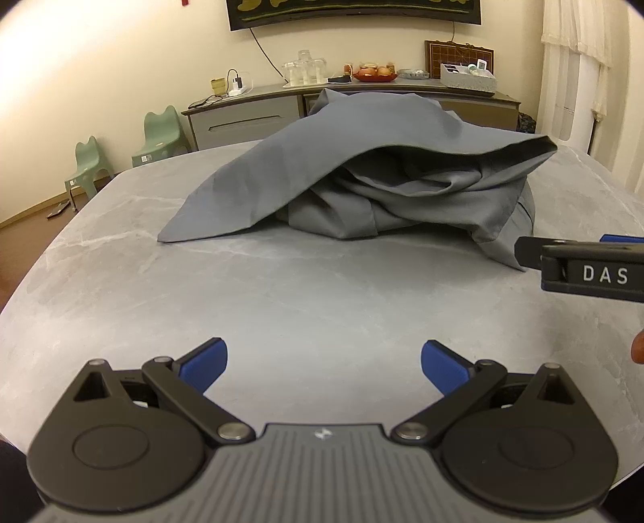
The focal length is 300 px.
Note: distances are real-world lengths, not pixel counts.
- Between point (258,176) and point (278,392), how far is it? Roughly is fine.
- Best guess: 10 in.
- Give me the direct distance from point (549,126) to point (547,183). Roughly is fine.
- 63 in
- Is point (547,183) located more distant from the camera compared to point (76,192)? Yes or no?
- no
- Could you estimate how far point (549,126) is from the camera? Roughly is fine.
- The camera is 53 in from point (549,126).
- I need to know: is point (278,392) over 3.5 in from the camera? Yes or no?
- yes
